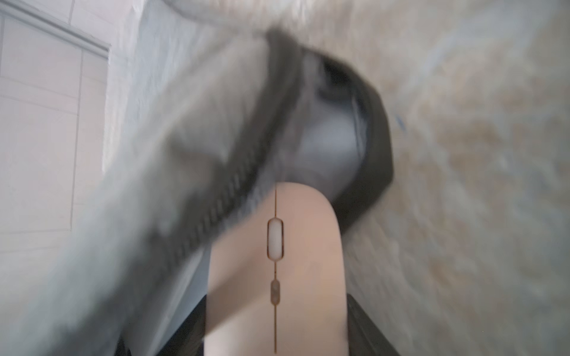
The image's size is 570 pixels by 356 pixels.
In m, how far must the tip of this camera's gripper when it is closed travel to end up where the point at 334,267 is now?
0.03

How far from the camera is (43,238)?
463mm

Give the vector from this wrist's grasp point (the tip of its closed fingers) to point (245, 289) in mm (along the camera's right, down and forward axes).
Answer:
(-13, -14, -22)

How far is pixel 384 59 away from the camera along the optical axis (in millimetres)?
95

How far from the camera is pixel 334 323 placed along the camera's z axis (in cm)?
7.1

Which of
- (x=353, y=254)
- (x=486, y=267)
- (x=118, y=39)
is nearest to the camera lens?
(x=486, y=267)

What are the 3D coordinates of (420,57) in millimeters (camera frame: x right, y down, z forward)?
(60, -50, 86)

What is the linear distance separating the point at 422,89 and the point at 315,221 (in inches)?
2.74

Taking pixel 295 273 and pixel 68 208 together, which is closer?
pixel 295 273

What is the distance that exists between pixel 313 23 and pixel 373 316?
15.1cm

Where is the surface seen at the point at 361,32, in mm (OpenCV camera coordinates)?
(42, -72, 102)

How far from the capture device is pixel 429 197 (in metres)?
0.08

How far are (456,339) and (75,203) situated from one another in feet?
2.40

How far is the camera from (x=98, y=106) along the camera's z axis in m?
0.56

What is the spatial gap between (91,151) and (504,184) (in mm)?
760

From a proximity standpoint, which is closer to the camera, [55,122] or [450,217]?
[450,217]

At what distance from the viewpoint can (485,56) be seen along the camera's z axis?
7.3cm

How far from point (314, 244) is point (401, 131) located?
6.0 cm

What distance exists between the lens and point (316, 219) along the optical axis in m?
0.08

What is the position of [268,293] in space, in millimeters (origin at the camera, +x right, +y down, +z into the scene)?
(-4, 38, 73)

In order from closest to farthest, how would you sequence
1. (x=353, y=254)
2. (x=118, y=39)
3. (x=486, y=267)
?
(x=486, y=267), (x=353, y=254), (x=118, y=39)

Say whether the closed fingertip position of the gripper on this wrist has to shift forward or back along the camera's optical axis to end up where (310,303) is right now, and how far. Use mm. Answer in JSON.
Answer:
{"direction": "back", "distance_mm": 23}

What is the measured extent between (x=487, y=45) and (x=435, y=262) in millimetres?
78

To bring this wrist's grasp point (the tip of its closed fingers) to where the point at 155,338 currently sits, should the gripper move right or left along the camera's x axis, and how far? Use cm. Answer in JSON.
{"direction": "left", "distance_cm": 13.2}

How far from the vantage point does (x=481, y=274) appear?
0.07 meters

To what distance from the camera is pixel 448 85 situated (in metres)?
0.08
